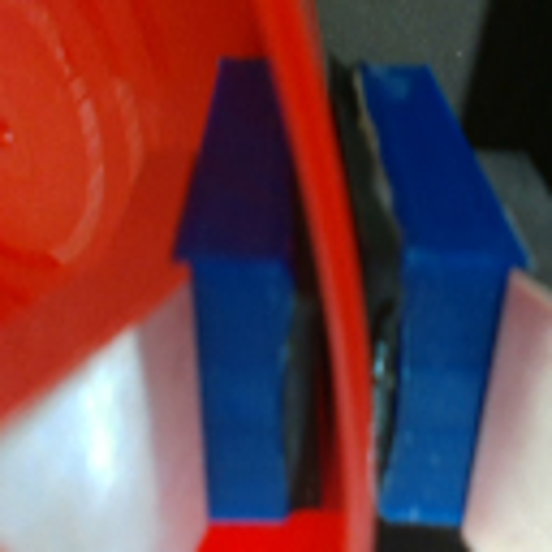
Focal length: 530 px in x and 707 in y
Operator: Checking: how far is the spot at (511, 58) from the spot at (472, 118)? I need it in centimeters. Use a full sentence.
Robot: As the crow flies, the spot at (511, 58) to the spot at (472, 118) is 2.8 centimeters.
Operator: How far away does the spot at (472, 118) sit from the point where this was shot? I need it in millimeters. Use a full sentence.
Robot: The spot at (472, 118) appears at a camera distance of 280 millimeters.
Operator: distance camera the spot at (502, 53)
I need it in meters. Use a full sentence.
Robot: From where the picture was taken, the spot at (502, 53) is about 0.271 meters away.
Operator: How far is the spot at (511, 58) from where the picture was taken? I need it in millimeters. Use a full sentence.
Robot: The camera is separated from the spot at (511, 58) by 271 millimeters.
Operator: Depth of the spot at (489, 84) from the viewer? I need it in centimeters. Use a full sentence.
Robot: The estimated depth of the spot at (489, 84) from the camera is 27.5 centimeters.
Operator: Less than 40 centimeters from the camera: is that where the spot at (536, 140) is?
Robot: Yes.
